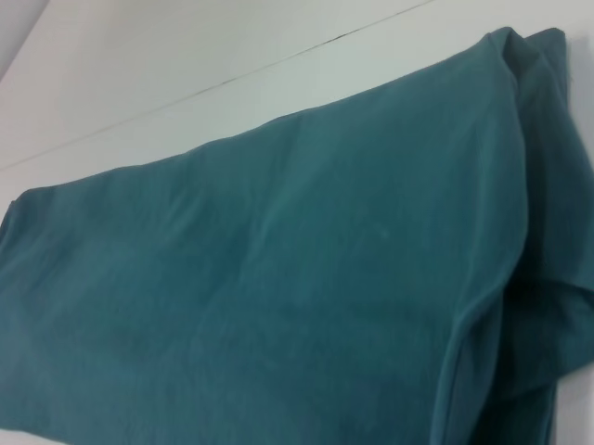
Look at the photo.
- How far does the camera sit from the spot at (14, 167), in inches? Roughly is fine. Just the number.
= 27
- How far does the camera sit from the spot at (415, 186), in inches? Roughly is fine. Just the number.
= 12
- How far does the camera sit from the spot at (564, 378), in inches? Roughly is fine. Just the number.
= 8
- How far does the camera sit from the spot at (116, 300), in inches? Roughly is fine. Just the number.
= 16
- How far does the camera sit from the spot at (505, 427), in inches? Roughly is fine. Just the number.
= 8
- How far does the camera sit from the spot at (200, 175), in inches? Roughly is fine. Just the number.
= 17
